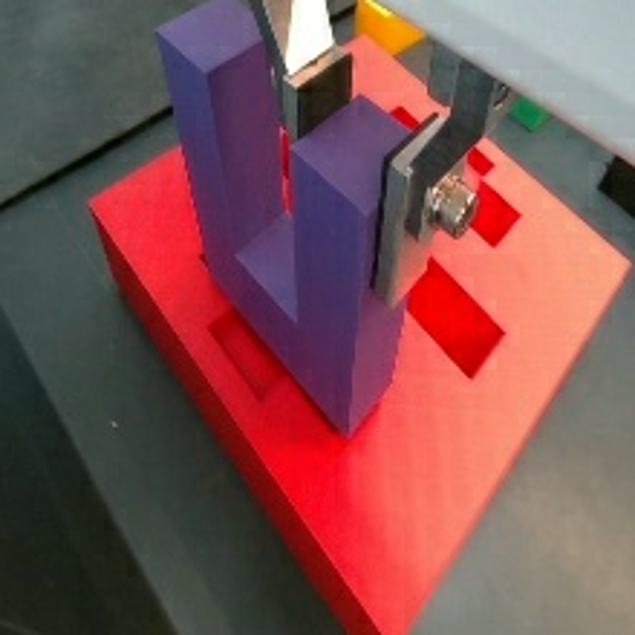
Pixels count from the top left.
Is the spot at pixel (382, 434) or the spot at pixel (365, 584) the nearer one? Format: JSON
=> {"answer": "spot at pixel (365, 584)"}
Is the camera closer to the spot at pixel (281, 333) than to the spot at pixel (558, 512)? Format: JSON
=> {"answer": true}
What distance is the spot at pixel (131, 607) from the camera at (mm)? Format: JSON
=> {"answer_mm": 193}
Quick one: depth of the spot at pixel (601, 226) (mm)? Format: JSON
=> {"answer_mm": 365}
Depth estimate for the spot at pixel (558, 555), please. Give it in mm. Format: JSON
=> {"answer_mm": 243}
